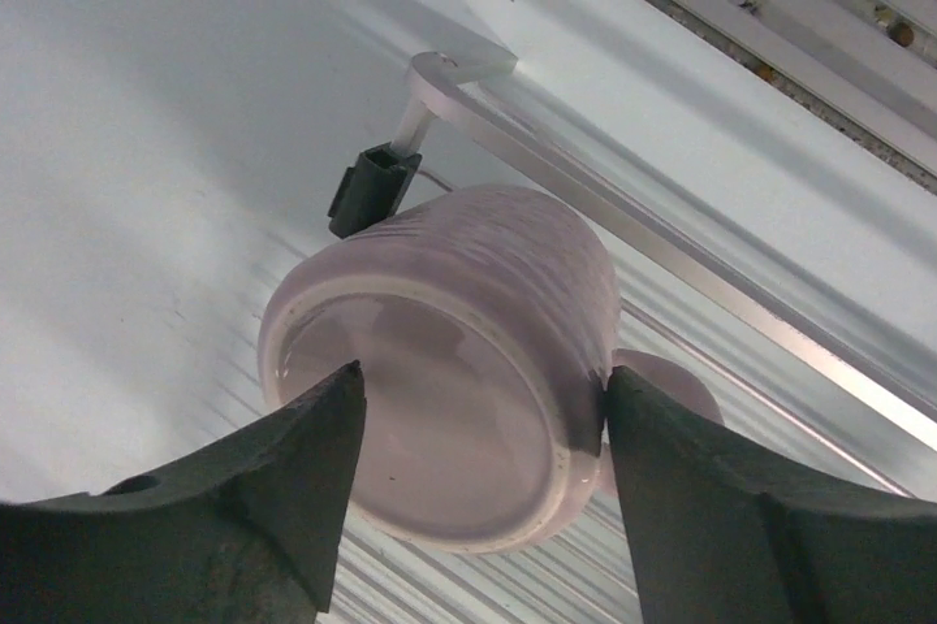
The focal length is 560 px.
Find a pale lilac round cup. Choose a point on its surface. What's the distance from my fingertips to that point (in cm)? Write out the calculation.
Where the fingertips would meet: pixel (483, 376), depth ≈ 14.9 cm
Pale lilac round cup: pixel (463, 295), depth ≈ 12.1 cm
Ahead = object depth - fingertip depth = 12.1 - 14.9 = -2.8 cm
Right of the fingertips ≈ -0.4 cm
Down from the fingertips ≈ -2.0 cm
Straight-line distance = √(ahead² + right² + down²) = √((-2.8)² + (-0.4)² + (-2.0)²) = 3.5 cm
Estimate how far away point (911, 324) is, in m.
0.22
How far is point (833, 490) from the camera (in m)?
0.07
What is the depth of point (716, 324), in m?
0.25
